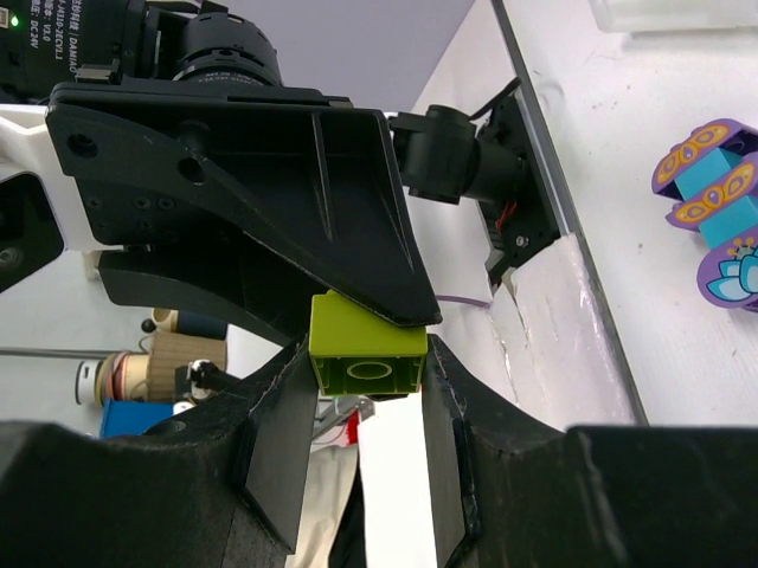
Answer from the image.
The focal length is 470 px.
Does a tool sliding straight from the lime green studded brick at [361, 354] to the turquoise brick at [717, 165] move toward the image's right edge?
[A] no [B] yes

B

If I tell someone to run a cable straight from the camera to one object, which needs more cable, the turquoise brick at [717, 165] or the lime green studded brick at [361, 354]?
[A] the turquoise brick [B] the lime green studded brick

A

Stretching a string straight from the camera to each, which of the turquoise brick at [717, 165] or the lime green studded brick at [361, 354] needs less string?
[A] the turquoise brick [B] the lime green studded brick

B

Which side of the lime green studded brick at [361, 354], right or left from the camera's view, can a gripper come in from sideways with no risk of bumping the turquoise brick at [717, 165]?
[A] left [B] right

A

